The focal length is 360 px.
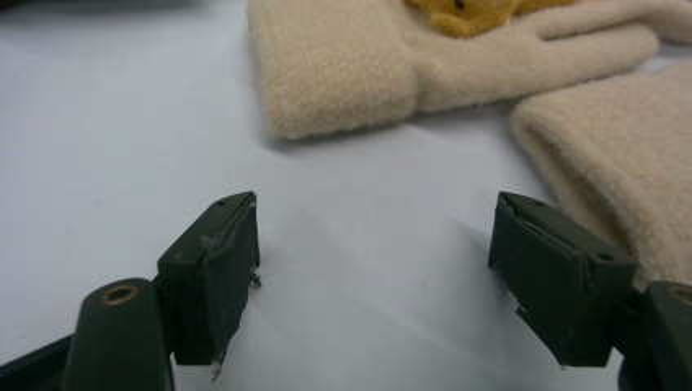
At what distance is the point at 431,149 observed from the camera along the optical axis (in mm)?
131

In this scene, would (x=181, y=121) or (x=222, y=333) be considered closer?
(x=222, y=333)

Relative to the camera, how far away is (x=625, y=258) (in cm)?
6.2

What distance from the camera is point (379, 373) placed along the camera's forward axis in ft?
0.311

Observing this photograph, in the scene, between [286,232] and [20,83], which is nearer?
[286,232]

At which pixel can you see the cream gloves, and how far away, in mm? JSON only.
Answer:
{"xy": [425, 65], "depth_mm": 122}

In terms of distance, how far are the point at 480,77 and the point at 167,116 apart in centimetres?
11.7

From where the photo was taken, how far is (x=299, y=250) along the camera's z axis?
0.364 feet

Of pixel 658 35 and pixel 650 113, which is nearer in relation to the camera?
pixel 650 113

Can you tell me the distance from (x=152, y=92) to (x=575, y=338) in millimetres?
158

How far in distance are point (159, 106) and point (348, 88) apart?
0.077m

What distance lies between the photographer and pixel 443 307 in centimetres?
10.4

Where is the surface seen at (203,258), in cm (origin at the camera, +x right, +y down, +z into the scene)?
(-2.5, 1.1, 6.3)

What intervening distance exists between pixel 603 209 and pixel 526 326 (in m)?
0.041

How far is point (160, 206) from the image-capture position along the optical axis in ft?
0.386

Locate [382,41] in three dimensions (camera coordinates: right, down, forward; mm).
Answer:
(13, -55, 126)

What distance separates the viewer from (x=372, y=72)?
12.0 centimetres

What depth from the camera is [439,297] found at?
4.14 inches
